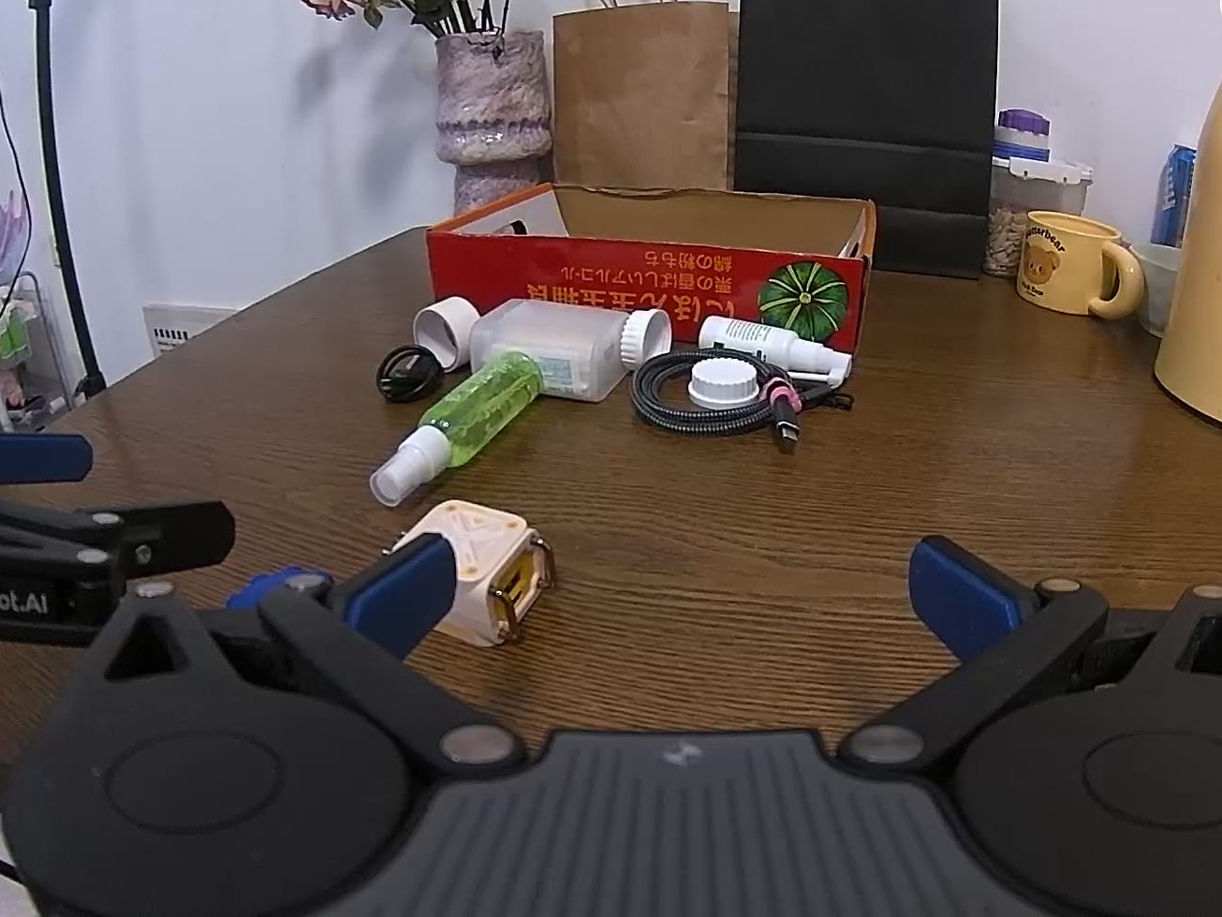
Q: In image coordinates, must the green bottle move up or down to reach the box at [779, 259]?
A: up
Q: Toward which side of the frame must the black paper bag at [868, 48] be moved to get to the green bottle? Say left or right.
A: left
Q: Which way along the image's horizontal axis does the black paper bag at [868, 48] need to go to meet the brown paper bag at [639, 73]? Reply with left or right.
A: left
Q: Seen from the camera, does the brown paper bag at [639, 73] have to move closer or farther to get over to the green bottle?
A: closer
Q: Does the green bottle exceed the width that fits between gripper fingers opened to 0.069 meters? Reply YES or NO.
A: NO
Q: Going by the image alone, is the box at [779, 259] on the right or the left of the green bottle?
A: right
